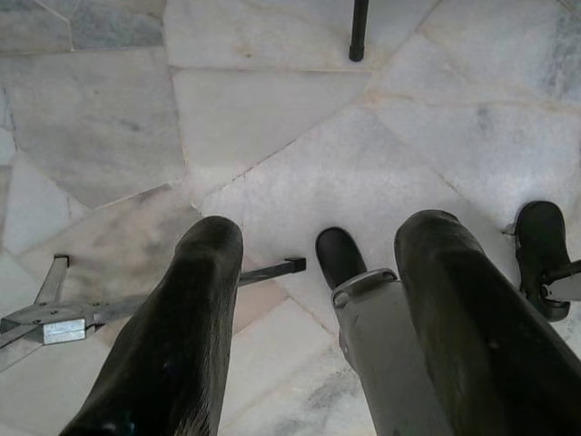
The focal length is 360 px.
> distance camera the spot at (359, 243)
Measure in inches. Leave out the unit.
24.2
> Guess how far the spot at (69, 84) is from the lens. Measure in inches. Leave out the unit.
24.9
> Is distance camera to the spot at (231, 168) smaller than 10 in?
No
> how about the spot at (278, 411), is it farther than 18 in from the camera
Yes
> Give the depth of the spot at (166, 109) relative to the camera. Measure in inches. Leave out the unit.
24.4
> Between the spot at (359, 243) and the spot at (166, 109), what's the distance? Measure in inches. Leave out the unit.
15.8
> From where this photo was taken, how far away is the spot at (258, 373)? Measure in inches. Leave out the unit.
25.4
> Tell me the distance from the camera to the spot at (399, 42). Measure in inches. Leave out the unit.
23.1
